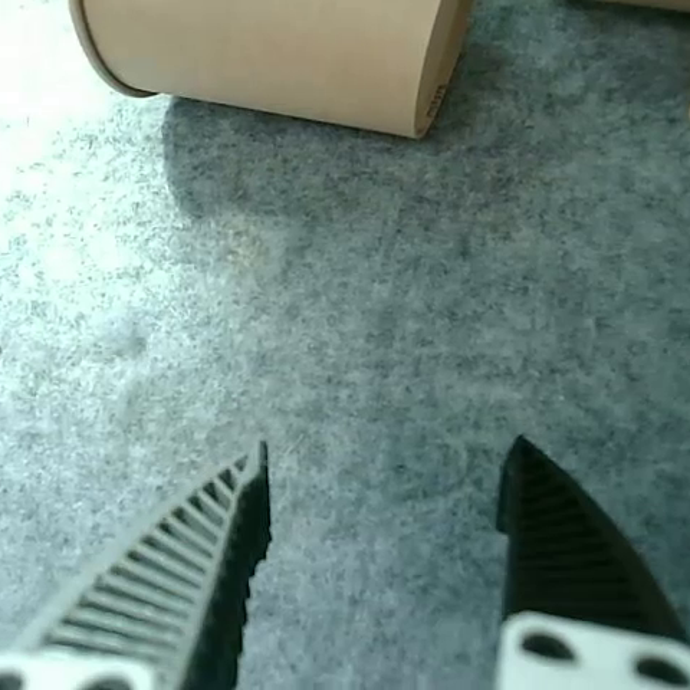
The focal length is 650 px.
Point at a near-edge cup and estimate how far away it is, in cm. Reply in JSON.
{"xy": [268, 58], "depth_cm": 14.8}
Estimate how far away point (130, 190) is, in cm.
19.0
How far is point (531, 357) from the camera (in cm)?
14.5
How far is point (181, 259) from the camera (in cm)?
17.9
